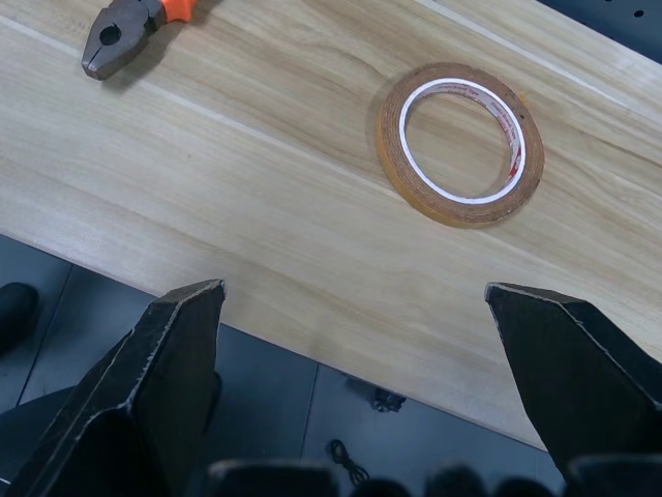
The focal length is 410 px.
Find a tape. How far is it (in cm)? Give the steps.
Location: (451, 209)
Edge pixels: (397, 83), (520, 206)
Apparent span = sqrt((520 - 397)**2 + (206 - 83)**2) = 174 px
Actual span ~ 10.6 cm
Depth = focal length * actual span / apparent span = 410 * 10.6 / 174 = 25.0 cm
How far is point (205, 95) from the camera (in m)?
0.223
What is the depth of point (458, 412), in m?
0.214
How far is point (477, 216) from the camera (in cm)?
24.1
